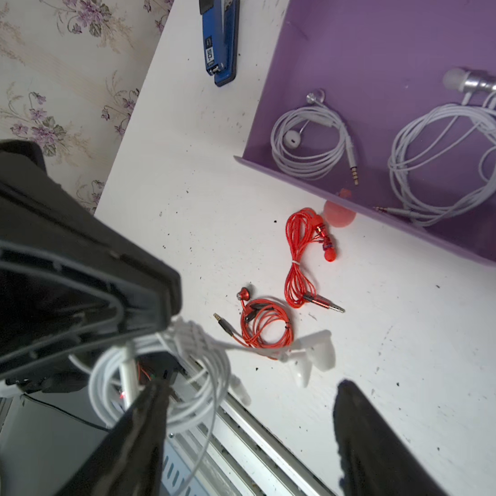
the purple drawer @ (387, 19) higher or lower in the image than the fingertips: higher
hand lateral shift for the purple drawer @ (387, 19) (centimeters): 11.0 to the right
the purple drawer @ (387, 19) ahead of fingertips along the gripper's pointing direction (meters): 0.216
